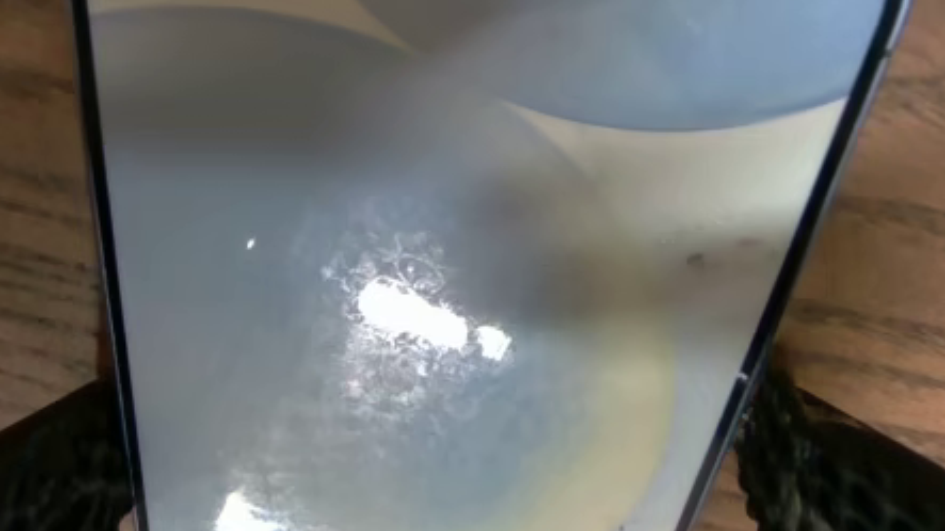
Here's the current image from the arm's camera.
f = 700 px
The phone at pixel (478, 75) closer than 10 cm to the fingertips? Yes
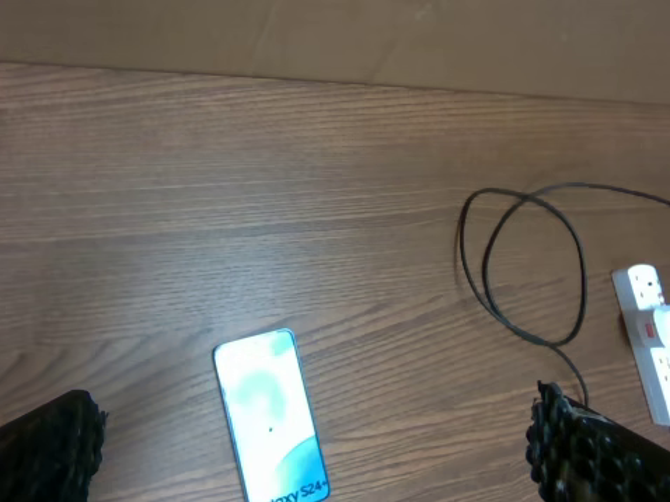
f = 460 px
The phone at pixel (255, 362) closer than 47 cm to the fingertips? Yes
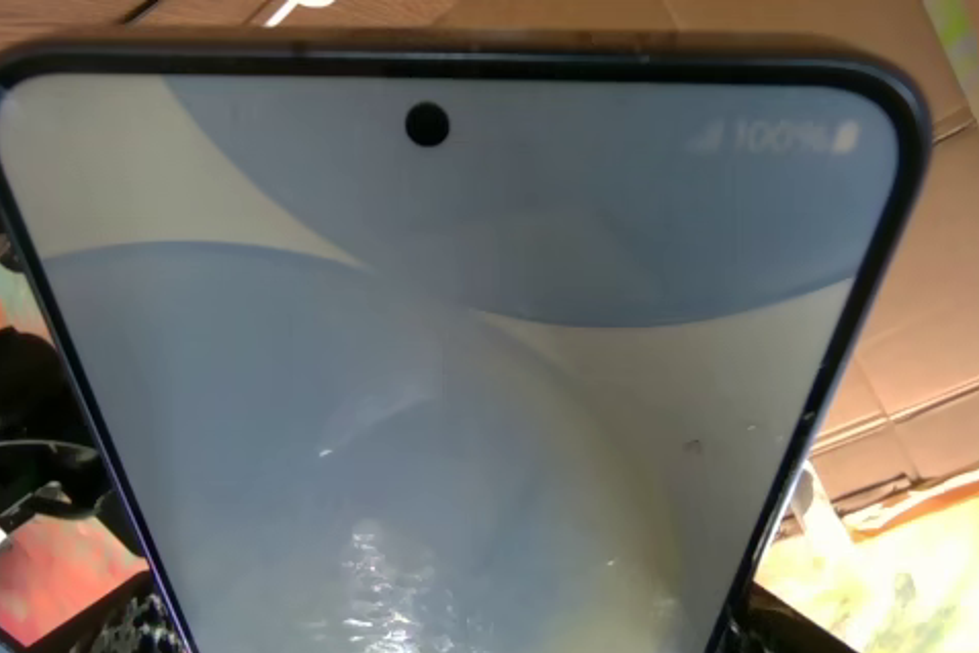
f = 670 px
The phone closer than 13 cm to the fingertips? Yes
